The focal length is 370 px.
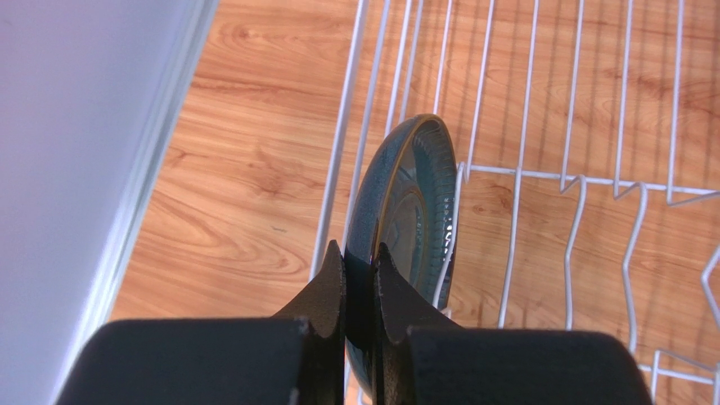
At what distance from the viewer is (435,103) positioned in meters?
0.28

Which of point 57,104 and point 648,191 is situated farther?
point 57,104

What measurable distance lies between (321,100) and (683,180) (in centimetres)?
27.0

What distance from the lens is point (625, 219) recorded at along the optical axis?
249mm

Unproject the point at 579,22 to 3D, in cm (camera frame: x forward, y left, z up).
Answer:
(27.4, -16.2, 13.9)

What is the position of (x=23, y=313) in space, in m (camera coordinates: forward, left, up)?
(0.315, 0.298, -0.093)

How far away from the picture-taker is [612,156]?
256mm

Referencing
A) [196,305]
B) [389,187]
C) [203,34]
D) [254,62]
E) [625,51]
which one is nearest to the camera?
[389,187]

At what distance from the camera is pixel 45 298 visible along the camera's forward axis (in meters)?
0.33

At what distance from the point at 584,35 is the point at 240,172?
0.29 metres

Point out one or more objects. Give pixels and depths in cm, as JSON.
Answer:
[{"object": "dark teal-grey round plate", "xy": [413, 203], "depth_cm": 18.7}]

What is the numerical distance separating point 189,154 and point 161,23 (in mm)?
167

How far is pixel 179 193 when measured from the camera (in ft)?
1.04

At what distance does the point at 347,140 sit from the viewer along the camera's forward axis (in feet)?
0.97

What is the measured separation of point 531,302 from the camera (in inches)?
9.94

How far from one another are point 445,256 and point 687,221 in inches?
6.63

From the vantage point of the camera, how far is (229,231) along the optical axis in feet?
1.00

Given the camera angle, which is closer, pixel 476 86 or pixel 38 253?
pixel 476 86
